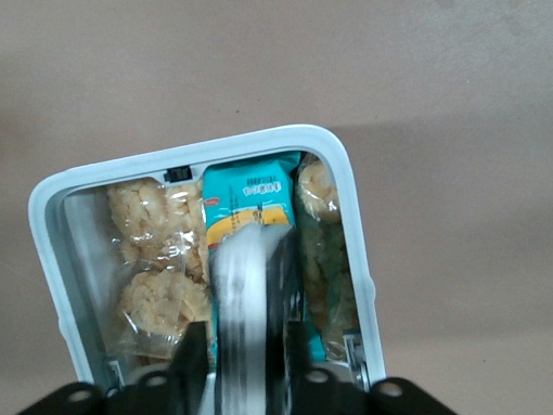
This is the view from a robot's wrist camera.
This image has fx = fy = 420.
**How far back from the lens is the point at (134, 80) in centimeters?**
29.0

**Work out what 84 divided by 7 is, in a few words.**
It is 12

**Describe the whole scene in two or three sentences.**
A white plastic container with rounded corners sits on a plain brownish surface. It holds pale, crumbly snacks in clear wrappers and a teal packet with some yellow on it. Black gripper parts reach in from the bottom of the view, and a blurry white and black object is in front of the teal packet.

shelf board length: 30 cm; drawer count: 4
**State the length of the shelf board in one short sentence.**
The shelf board is 30 cm long.

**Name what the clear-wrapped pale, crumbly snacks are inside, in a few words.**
a white plastic bin

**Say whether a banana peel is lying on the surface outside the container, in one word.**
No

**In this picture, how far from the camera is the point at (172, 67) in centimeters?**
28.4

